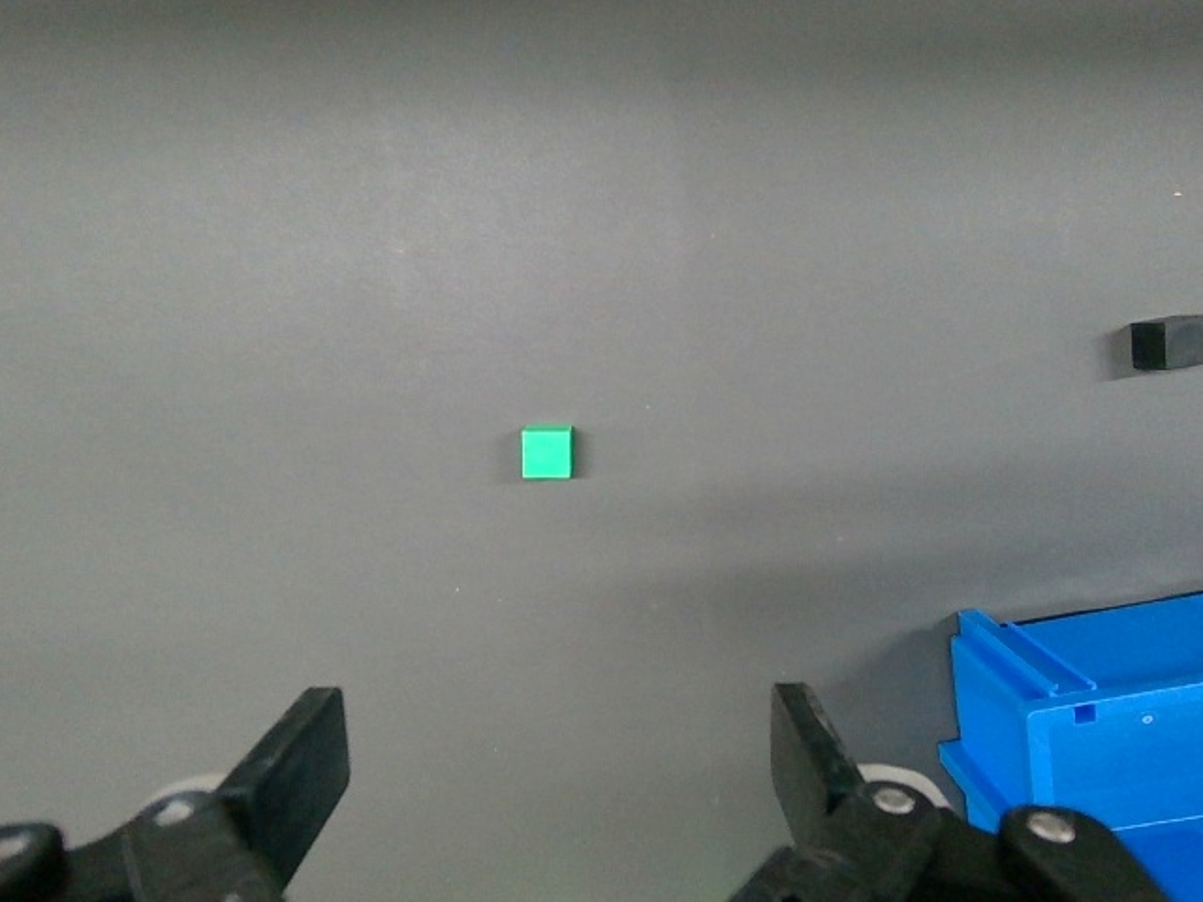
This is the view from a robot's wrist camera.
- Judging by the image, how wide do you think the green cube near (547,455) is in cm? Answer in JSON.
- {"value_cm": 3.9}
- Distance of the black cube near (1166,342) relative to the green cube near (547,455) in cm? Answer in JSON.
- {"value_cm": 45.3}
